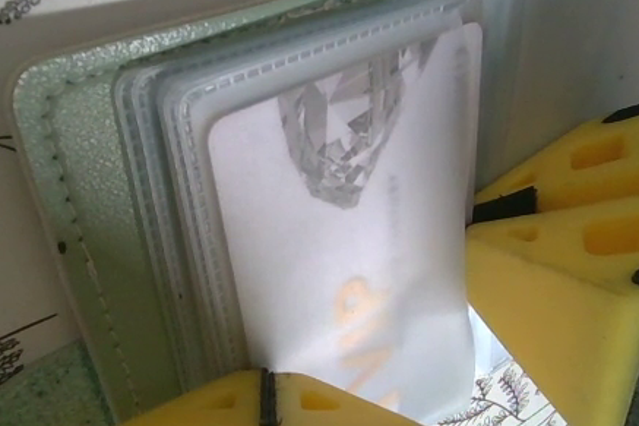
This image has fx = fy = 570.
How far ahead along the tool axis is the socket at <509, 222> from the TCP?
This image doesn't seem to have a socket in it.
Locate the pale card with one point.
<354, 265>
